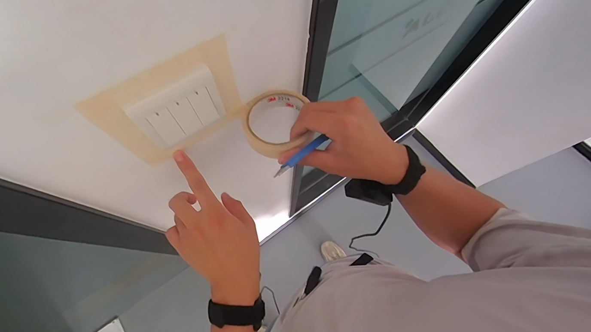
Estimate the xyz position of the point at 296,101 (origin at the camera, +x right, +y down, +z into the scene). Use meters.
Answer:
(0.001, -0.088, 0.356)

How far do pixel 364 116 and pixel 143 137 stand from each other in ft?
0.774

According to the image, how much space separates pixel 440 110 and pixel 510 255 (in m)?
1.420

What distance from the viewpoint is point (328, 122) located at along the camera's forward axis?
0.282m

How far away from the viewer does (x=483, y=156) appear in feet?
5.176

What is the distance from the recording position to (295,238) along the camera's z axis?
1.430m

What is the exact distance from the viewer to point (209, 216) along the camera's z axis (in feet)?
1.086

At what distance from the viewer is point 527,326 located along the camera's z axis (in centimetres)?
19.6

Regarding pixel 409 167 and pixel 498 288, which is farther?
pixel 409 167

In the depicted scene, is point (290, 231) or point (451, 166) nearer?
point (290, 231)

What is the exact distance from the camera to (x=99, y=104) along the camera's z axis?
22.0cm

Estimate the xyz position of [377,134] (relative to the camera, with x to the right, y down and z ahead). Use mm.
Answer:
(96, -37, 307)

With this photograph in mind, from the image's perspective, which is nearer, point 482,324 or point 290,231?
point 482,324

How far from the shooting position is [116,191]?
33.1cm

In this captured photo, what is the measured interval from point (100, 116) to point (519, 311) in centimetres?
38.2

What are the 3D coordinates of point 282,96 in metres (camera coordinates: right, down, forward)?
(-0.018, -0.095, 0.356)

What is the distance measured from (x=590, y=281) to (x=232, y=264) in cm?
33.1

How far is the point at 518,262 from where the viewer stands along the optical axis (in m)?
0.276

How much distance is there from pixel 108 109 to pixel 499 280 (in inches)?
15.50

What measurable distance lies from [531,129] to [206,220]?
154.5cm

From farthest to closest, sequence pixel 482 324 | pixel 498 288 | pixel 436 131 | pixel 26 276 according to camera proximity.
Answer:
pixel 436 131 → pixel 26 276 → pixel 498 288 → pixel 482 324

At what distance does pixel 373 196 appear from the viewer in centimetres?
35.2

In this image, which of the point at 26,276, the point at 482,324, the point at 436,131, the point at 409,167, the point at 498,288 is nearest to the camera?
the point at 482,324
